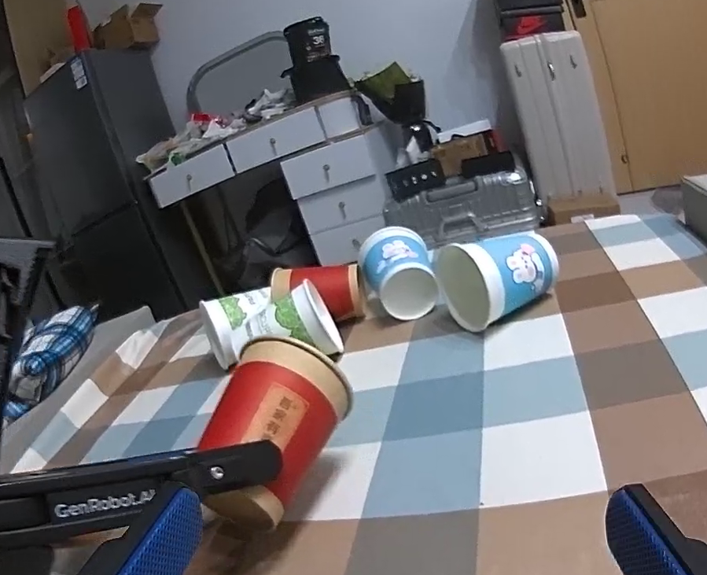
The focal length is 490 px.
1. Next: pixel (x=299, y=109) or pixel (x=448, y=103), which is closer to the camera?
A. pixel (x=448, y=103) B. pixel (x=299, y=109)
B
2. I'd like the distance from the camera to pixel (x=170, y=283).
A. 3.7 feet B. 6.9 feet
B
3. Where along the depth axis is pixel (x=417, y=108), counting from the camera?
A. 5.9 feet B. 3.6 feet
A
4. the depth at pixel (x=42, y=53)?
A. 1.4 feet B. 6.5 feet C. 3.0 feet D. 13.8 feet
B
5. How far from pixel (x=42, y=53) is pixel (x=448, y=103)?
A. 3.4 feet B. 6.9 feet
B
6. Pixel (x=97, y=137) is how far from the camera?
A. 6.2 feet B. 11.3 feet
A
